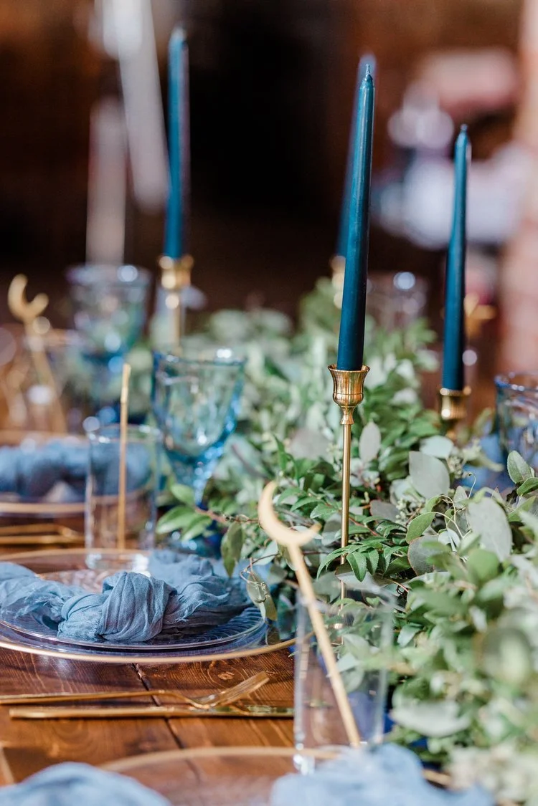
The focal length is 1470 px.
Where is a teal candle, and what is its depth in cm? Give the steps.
Location: (358, 234)
Opposite edges: (348, 367), (368, 68)
Span in pixels = √((368 - 348)² + (367 - 68)²) = 300 px
Real span ≈ 23.7 cm
Depth = focal length × real span / span in pixels = 1470 × 23.7 / 300 = 116.1 cm
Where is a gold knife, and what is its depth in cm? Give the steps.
Location: (151, 713)
Opposite edges: (8, 713), (292, 710)
Span in pixels = √((292 - 8)² + (713 - 710)²) = 284 px
Real span ≈ 20.8 cm
Depth = focal length × real span / span in pixels = 1470 × 20.8 / 284 = 107.7 cm
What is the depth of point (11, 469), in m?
1.637
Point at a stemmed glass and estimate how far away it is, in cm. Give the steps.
Location: (196, 408)
Opposite edges: (196, 502), (201, 352)
Span in pixels = √((201 - 196)² + (502 - 352)²) = 150 px
Real span ≈ 15.1 cm
Depth = focal length × real span / span in pixels = 1470 × 15.1 / 150 = 148.0 cm
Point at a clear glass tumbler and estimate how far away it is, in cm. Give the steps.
Location: (355, 668)
Opposite edges: (308, 771), (366, 588)
Span in pixels = √((366 - 308)² + (771 - 588)²) = 192 px
Real span ≈ 13.1 cm
Depth = focal length × real span / span in pixels = 1470 × 13.1 / 192 = 100.3 cm
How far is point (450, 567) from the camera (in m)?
1.021
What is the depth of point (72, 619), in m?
1.175
